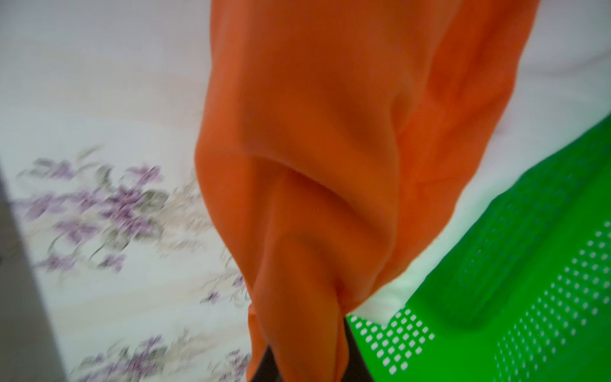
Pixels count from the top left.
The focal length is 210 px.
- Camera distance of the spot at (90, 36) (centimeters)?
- About 14.0 cm.
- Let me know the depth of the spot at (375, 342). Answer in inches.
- About 8.0 in.
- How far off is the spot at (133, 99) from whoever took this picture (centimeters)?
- About 16.4 cm.
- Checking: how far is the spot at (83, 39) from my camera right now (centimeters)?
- About 14.0 cm.
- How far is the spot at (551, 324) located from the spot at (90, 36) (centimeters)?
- About 38.5 cm.
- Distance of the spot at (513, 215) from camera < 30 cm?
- Yes.
